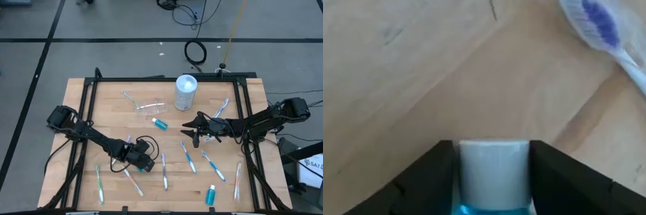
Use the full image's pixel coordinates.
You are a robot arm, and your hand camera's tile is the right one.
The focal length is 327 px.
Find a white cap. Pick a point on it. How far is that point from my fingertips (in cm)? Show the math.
Where the fingertips would meet: at (487, 151), depth ≈ 11.0 cm
White cap: at (494, 174), depth ≈ 9.1 cm
Ahead = object depth - fingertip depth = 9.1 - 11.0 = -1.9 cm
Right of the fingertips ≈ 0.0 cm
Down from the fingertips ≈ 0.3 cm
Straight-line distance = √(ahead² + right² + down²) = √((-1.9)² + 0.0² + 0.3²) = 1.9 cm
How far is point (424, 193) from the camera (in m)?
0.07
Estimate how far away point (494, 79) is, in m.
0.10
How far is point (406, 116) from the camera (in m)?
0.10
